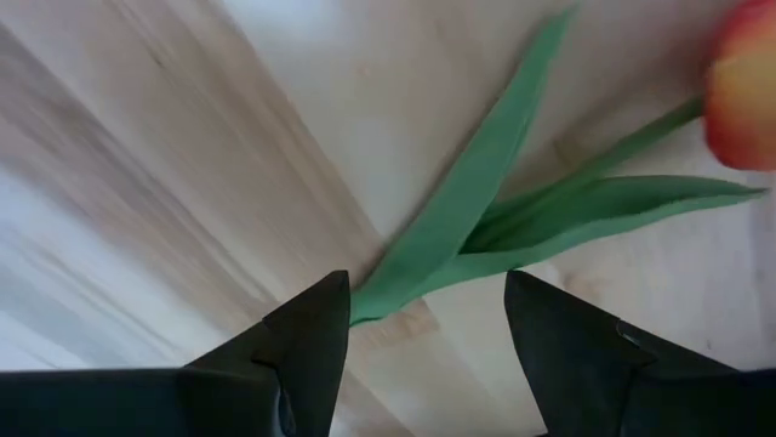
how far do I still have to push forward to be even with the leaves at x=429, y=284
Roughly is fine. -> Around 1 cm
